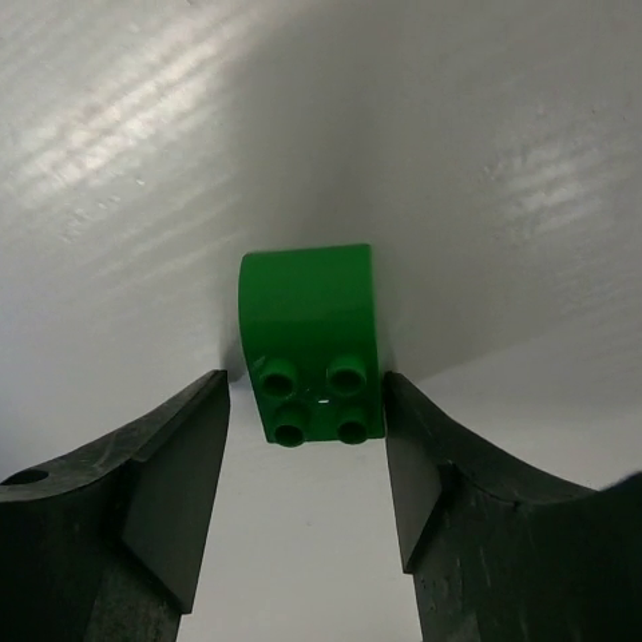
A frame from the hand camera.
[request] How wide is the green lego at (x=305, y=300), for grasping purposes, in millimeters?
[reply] The green lego at (x=305, y=300): about 30 mm.
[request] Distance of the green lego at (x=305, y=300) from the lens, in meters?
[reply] Somewhere near 0.115 m.
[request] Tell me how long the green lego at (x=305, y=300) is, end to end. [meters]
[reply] About 0.049 m.
